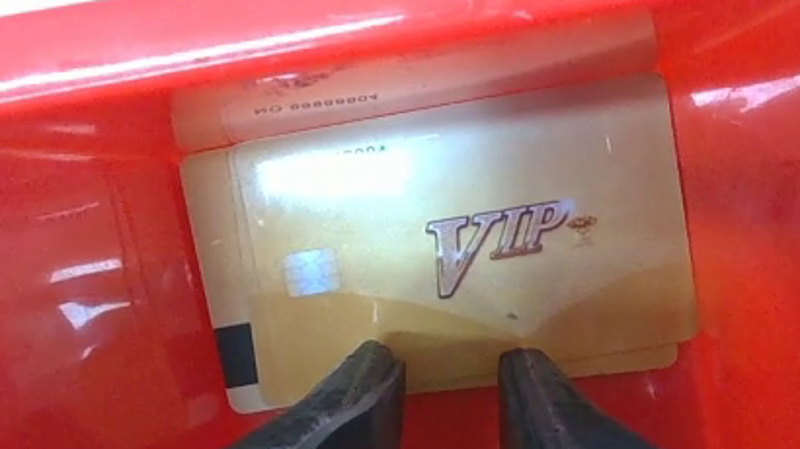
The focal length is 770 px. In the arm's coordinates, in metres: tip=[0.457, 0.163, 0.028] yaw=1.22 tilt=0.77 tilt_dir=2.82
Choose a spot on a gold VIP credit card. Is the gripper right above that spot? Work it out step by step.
Gold VIP credit card: at (455, 235)
Spot straight below the gripper: (448, 365)
Error right in the image: about 0.001 m
Error up in the image: about 0.026 m
Image right, in the arm's axes = (cos(yaw), sin(yaw)) = (cos(1.22), sin(1.22)) = (0.344, 0.939)
Image up, in the arm's axes = (-sin(yaw), cos(yaw)) = (-0.939, 0.344)
Move = error right * image right + error up * image up = 0.001 * (0.344, 0.939) + 0.026 * (-0.939, 0.344) = (-0.024, 0.010) m
New position = tip + move = (0.457, 0.163) + (-0.024, 0.010) = (0.433, 0.173) m
Length of the move = sqrt((-0.024)^2 + 0.010^2) = 0.026 m
Lined up (within 0.02 m)? 0.026 >= 0.02, so no
